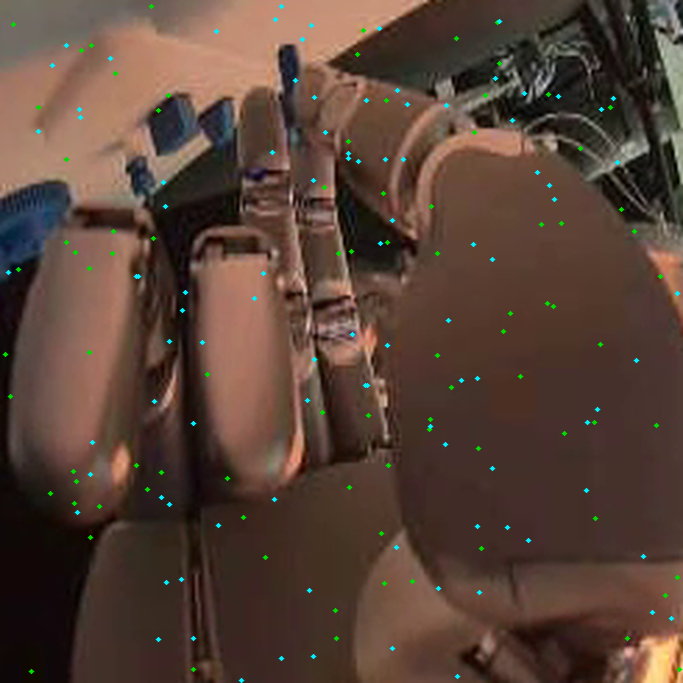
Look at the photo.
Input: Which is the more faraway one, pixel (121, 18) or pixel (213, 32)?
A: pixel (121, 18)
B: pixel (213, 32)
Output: B: pixel (213, 32)
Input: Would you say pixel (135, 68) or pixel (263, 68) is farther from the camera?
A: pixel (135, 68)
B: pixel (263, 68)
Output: B: pixel (263, 68)
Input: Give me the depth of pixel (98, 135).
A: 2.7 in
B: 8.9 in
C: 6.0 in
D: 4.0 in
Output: C: 6.0 in
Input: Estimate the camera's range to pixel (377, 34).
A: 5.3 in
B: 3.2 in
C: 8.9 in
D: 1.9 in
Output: C: 8.9 in
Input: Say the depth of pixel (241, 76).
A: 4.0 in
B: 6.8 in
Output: B: 6.8 in
